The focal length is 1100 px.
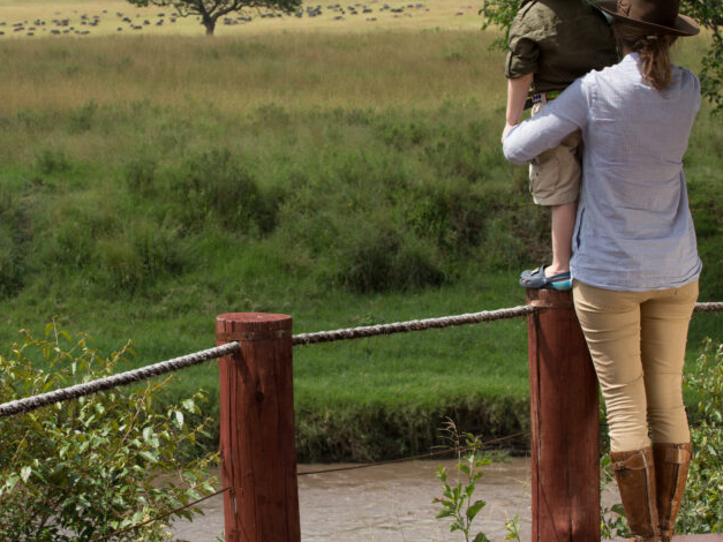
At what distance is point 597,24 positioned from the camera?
3.97 metres

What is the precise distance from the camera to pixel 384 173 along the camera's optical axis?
17591 mm

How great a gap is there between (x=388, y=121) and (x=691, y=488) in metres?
14.5

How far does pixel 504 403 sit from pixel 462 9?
176 ft

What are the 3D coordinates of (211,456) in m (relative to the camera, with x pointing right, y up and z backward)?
(-0.68, -0.83, -4.96)

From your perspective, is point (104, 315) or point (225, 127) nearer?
point (104, 315)

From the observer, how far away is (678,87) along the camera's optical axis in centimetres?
362

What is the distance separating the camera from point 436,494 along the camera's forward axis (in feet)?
35.4

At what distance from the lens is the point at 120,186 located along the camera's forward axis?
669 inches

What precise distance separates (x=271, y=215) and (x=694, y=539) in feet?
42.4

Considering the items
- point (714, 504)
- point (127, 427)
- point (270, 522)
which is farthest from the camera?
point (714, 504)

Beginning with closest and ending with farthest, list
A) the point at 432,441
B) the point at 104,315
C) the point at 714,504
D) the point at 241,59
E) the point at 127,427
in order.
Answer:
the point at 127,427 < the point at 714,504 < the point at 432,441 < the point at 104,315 < the point at 241,59

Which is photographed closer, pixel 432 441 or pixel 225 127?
pixel 432 441

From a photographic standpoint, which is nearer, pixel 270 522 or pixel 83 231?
pixel 270 522

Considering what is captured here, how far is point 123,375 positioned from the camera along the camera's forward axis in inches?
123

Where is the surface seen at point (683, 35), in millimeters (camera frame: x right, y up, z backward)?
(1062, 782, -3725)

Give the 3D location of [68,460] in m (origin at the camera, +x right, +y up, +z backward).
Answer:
(-1.22, -0.79, -4.53)

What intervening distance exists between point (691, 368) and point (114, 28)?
159 feet

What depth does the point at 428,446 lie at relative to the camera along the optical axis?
11556 millimetres

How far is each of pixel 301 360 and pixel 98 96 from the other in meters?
11.6

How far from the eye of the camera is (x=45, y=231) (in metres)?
15.8

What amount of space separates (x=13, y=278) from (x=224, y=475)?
12484mm

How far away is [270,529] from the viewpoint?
3421mm
